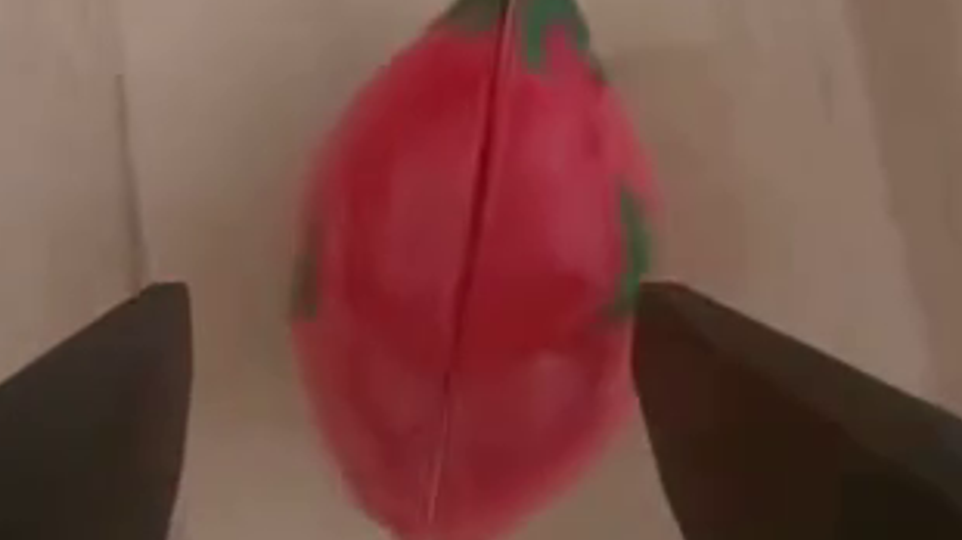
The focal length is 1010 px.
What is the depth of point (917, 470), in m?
0.065
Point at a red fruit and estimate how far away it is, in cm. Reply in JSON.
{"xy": [473, 293], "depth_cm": 11.6}
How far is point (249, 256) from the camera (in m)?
0.164
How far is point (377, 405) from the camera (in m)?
0.123
